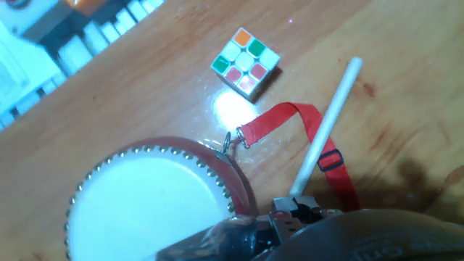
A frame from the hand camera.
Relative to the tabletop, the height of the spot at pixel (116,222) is 12cm.
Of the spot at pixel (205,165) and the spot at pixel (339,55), the spot at pixel (339,55) is lower.
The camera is 41cm above the tabletop.
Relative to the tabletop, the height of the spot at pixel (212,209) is 11cm.
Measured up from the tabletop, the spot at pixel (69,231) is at 11cm.
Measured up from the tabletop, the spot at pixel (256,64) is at 6cm.
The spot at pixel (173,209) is 12cm above the tabletop.
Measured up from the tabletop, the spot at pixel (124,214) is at 12cm.
